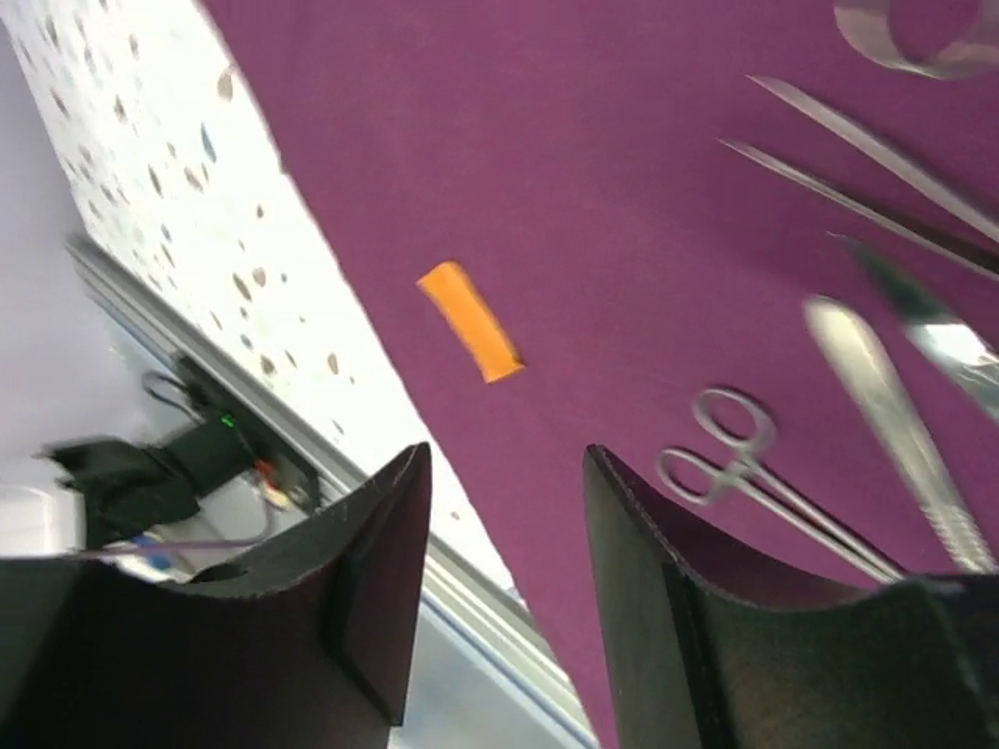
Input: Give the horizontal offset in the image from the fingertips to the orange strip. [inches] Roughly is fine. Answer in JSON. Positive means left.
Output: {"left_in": 1}
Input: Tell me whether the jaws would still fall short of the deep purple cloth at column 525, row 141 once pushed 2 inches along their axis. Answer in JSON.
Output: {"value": true}
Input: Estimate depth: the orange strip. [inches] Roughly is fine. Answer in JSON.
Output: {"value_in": 11}
